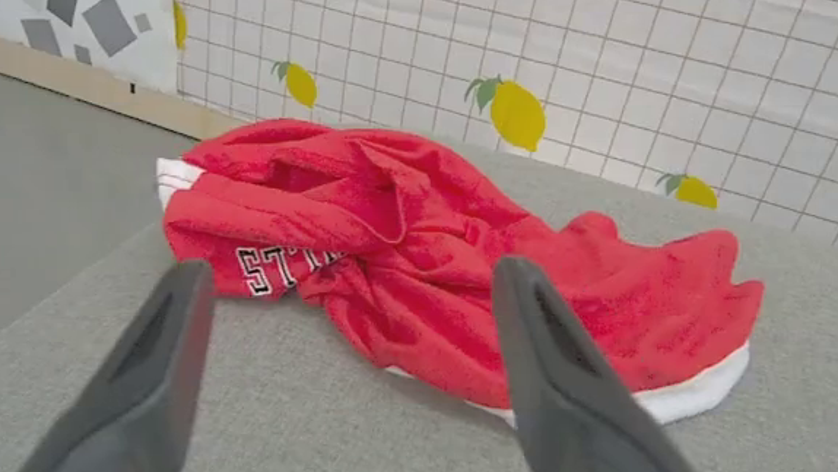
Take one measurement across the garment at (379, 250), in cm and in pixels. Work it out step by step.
True size ≈ 28.4 cm
Edges: (158, 182), (744, 363)
Size in pixels = √((744 − 158)² + (363 − 182)²) = 613 px
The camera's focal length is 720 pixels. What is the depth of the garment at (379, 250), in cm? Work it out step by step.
Depth = focal length × true size / size in pixels = 720 × 28.4 / 613 = 33.4 cm
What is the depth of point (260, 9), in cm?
112.2
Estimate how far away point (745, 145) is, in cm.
90.6
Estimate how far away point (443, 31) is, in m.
1.012
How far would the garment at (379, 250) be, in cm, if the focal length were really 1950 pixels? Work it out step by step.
Depth = focal length × true size / size in pixels = 1950 × 28.4 / 613 = 90.3 cm
